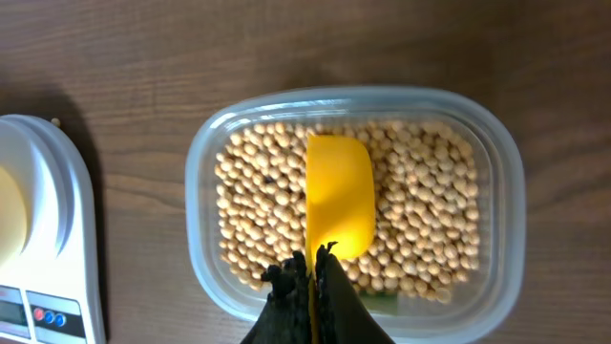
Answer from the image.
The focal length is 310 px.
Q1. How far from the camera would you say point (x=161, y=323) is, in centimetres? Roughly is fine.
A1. 27cm.

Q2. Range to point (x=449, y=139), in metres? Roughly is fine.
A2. 0.15m.

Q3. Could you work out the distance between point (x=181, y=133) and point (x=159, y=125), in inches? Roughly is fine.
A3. 1in.

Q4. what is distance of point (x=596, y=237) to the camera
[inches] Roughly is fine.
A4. 7in.

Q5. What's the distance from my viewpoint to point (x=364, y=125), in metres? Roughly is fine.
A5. 0.16m.

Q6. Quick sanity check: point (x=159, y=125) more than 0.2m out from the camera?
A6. Yep.

